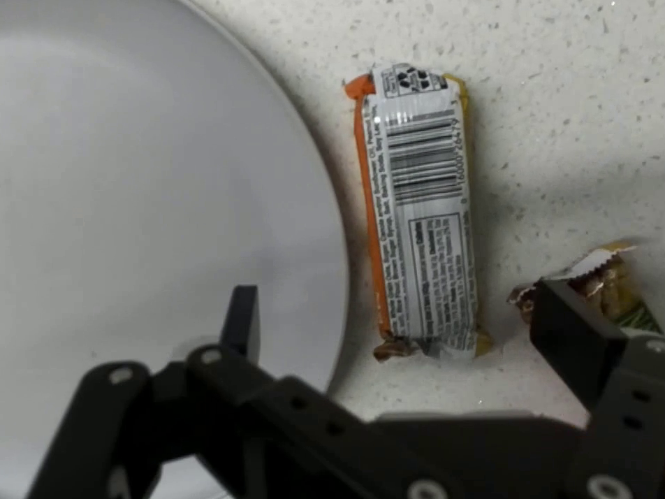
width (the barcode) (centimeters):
2.6
